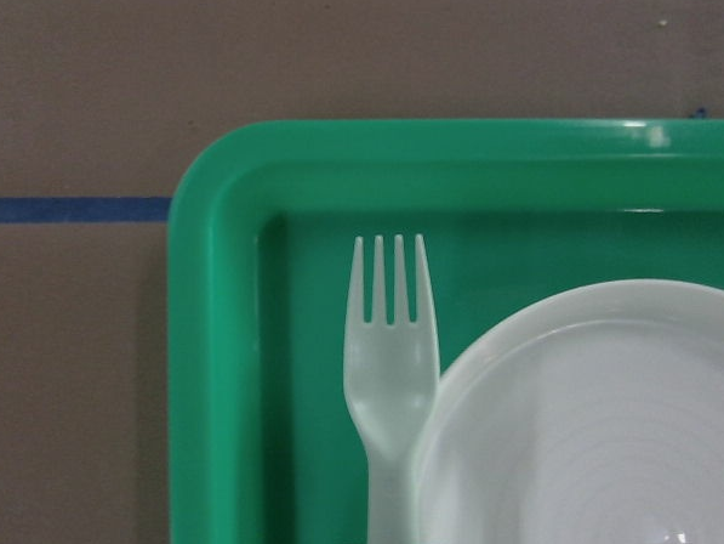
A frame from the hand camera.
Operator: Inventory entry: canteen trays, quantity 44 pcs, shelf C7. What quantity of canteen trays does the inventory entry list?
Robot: 44 pcs
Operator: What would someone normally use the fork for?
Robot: It is used for picking up and eating food.
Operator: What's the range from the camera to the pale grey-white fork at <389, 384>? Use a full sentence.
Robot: The depth of the pale grey-white fork at <389, 384> is 15.9 centimetres.
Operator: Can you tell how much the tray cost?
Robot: No, I can't tell the tray's price from a photo.
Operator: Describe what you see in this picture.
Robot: A green tray holding a pale fork and a round white plate sits on a brownish surface with a blue line on it.
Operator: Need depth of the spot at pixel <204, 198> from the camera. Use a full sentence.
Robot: The picture puts the spot at pixel <204, 198> at a depth of 18.2 centimetres.
